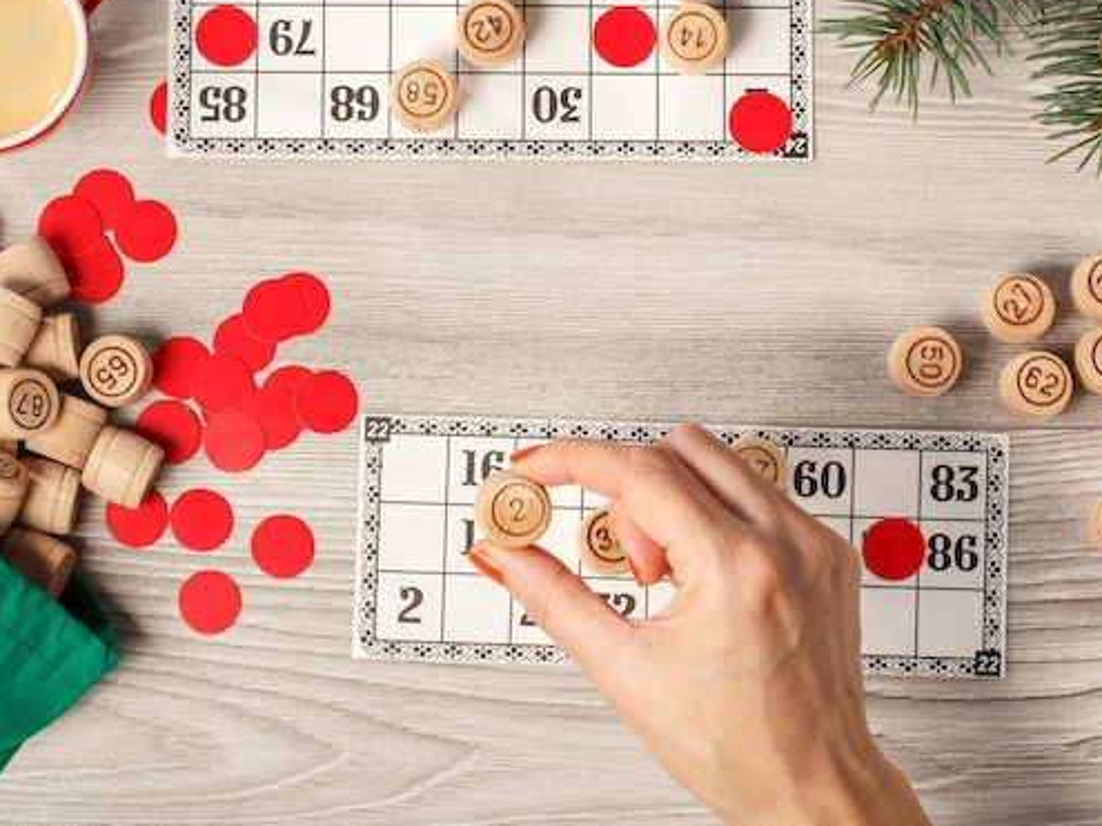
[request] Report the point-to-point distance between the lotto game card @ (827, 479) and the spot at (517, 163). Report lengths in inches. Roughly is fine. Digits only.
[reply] 6
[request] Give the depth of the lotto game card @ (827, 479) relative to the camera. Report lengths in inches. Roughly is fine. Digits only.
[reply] 25
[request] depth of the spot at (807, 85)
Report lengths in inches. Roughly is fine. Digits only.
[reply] 25
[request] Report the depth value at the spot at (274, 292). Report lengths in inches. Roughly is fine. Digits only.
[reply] 25
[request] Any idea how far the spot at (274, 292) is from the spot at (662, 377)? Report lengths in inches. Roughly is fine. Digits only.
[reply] 5
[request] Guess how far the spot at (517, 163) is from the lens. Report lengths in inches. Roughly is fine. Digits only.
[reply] 25
